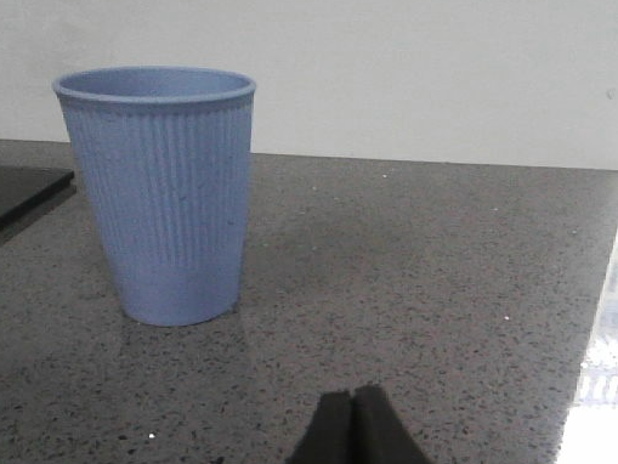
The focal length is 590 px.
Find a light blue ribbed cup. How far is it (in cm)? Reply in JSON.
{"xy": [160, 193], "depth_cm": 24.2}
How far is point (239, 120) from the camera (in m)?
0.25
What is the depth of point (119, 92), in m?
0.28
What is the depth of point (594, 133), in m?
0.54
